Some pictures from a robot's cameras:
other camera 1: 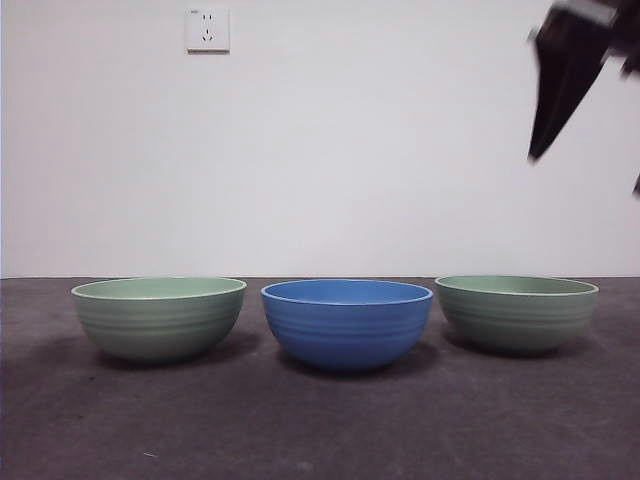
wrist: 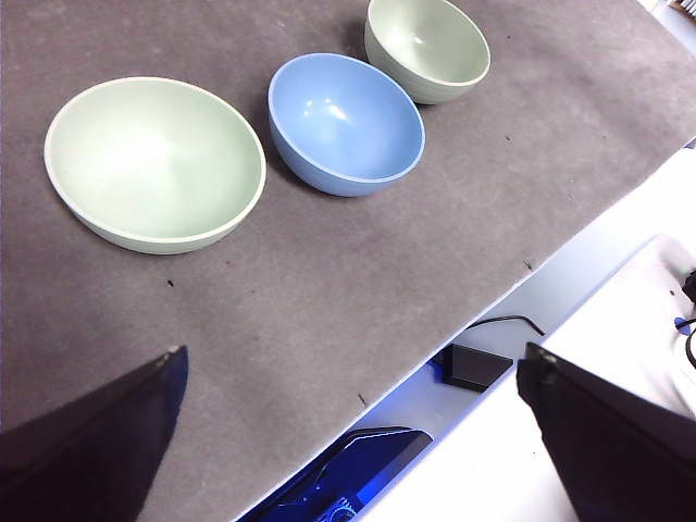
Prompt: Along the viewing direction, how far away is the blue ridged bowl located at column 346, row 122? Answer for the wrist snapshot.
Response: The distance from the camera to the blue ridged bowl located at column 346, row 122 is 472 mm.

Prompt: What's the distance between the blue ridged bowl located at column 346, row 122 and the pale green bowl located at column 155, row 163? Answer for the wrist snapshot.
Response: As the crow flies, the blue ridged bowl located at column 346, row 122 to the pale green bowl located at column 155, row 163 is 180 mm.

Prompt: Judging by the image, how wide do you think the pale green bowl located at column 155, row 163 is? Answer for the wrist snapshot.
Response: The width of the pale green bowl located at column 155, row 163 is 135 mm.

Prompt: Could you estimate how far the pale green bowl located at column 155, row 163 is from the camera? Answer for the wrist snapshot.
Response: The estimated depth of the pale green bowl located at column 155, row 163 from the camera is 382 mm.

